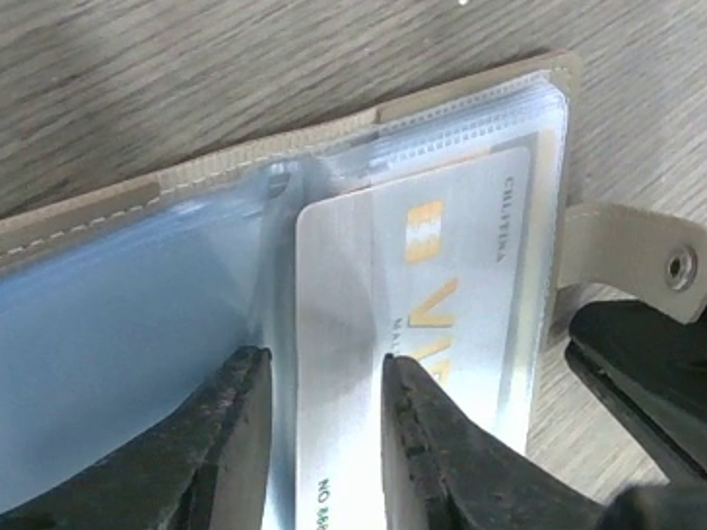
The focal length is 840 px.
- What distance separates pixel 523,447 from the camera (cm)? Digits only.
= 22
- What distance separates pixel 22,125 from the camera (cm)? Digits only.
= 11
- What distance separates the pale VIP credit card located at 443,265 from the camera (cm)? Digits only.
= 17
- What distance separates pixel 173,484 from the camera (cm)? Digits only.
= 8
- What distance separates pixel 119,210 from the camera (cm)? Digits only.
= 12
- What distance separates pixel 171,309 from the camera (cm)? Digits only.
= 13
